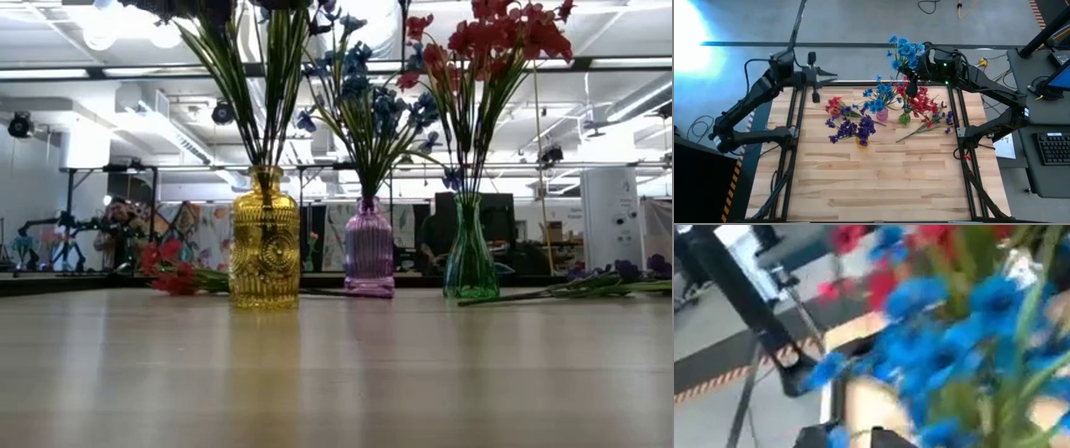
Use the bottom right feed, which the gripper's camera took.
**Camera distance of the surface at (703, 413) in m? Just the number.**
2.69

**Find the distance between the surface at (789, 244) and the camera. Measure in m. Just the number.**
1.05

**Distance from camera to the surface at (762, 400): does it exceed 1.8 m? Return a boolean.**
true

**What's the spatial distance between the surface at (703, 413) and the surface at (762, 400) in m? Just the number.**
0.43

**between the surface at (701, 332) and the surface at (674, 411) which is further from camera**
surface at (701, 332)

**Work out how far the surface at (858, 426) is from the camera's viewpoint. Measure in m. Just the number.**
0.71

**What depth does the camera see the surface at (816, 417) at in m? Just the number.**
2.23

